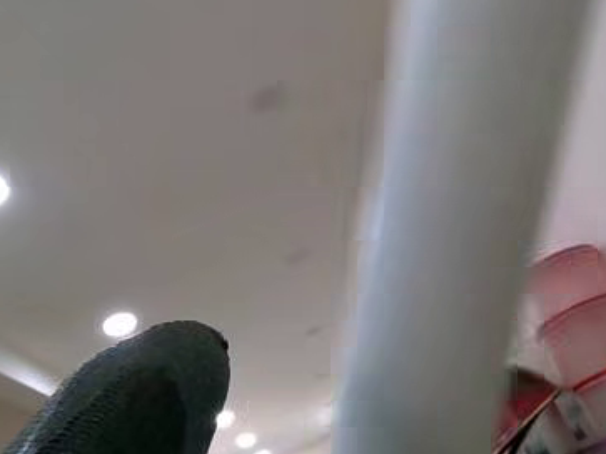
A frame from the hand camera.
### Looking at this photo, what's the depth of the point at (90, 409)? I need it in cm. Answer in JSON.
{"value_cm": 7.2}

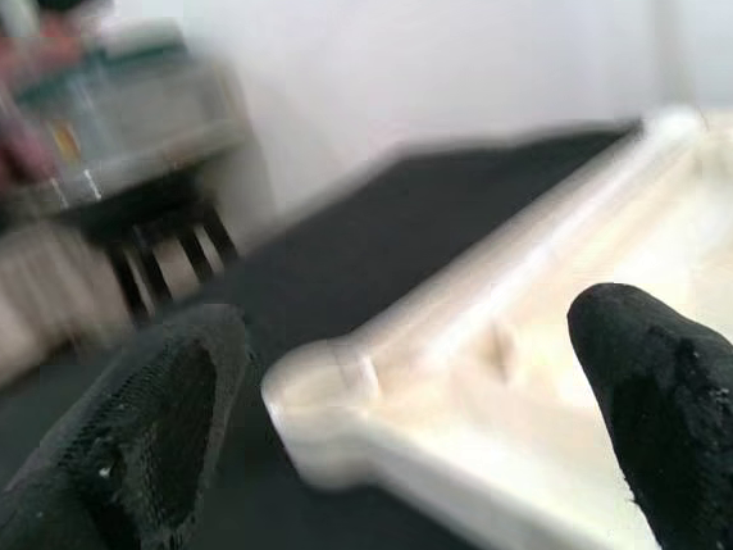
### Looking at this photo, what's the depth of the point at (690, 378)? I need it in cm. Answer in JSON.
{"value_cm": 6.8}

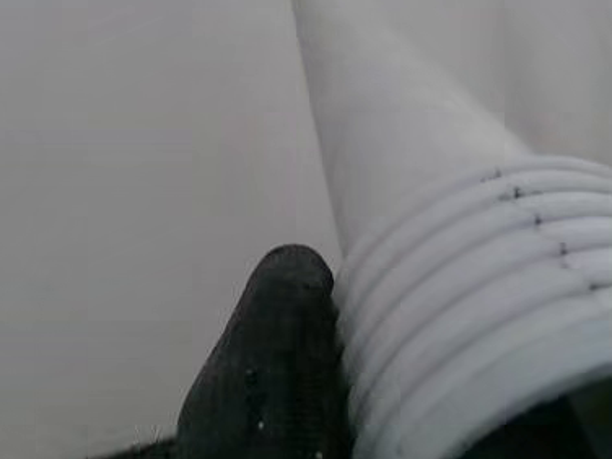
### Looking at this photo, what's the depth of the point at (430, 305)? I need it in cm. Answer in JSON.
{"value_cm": 6.9}

